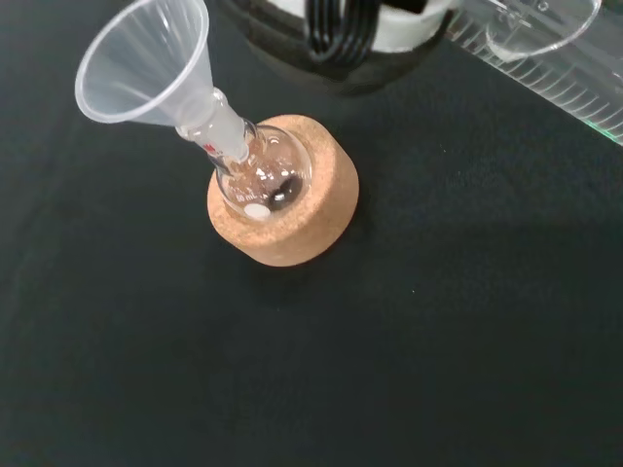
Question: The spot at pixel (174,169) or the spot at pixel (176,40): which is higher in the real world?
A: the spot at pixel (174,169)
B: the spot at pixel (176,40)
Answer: B

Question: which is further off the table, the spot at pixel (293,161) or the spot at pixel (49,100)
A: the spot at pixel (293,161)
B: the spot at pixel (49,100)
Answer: A

